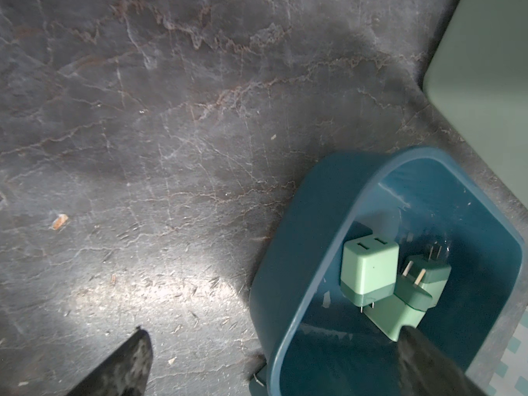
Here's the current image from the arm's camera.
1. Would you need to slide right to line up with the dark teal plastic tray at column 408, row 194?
Yes
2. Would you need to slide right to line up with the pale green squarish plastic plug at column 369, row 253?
Yes
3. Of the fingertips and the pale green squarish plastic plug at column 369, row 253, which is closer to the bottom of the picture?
The fingertips
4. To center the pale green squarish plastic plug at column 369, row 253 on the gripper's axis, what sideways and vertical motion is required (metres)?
Right by 0.08 metres / down by 0.03 metres
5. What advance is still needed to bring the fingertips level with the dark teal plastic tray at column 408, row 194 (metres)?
~0.14 metres
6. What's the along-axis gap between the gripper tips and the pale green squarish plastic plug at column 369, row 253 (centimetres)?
~10 centimetres
